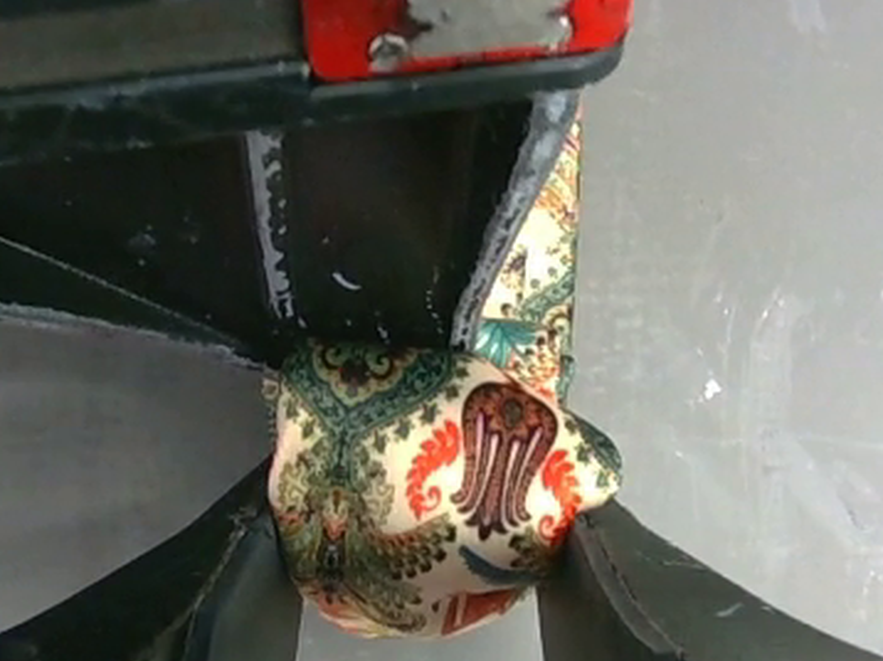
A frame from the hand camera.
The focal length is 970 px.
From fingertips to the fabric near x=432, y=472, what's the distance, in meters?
Approx. 0.036 meters
